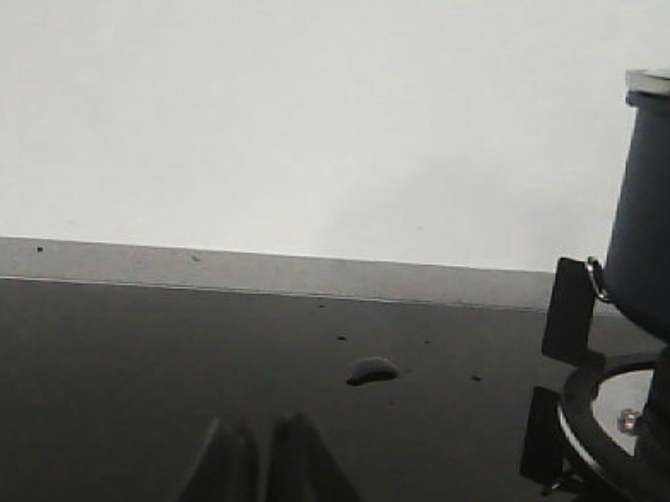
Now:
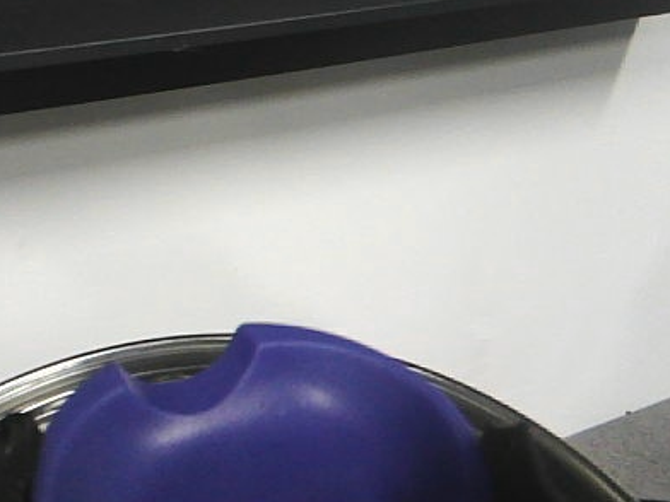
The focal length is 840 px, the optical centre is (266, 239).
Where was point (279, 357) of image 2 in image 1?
out of view
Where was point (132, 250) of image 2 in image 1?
out of view
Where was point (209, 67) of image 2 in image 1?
out of view
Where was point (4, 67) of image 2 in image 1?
out of view
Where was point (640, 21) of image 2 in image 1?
out of view
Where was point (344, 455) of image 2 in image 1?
out of view
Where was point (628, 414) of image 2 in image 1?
out of view
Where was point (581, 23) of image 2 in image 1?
out of view
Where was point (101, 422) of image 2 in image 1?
moved
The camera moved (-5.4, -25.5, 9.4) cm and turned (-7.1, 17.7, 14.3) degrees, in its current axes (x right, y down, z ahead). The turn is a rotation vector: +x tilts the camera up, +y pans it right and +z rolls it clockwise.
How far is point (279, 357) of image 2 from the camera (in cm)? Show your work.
In image 1: out of view, so can't triangulate
Depth ≈ 13.0 cm
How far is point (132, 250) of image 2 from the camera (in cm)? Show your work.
In image 1: out of view, so can't triangulate
Depth ≈ 40.8 cm
